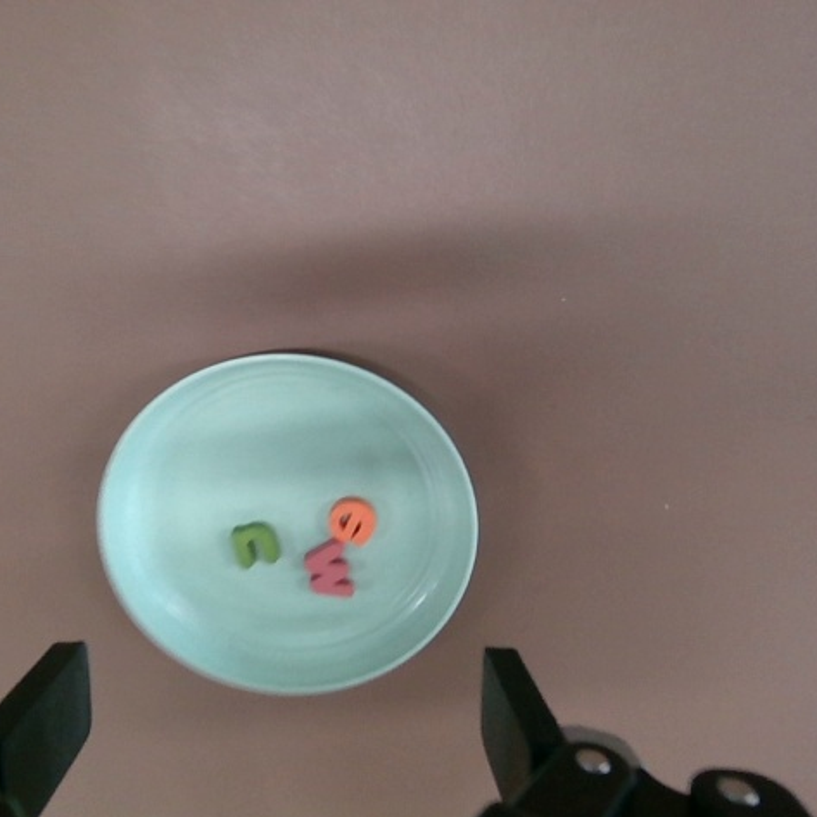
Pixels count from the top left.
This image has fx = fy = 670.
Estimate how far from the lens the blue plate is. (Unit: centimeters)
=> 35.7cm
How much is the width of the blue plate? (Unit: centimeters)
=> 19.6cm
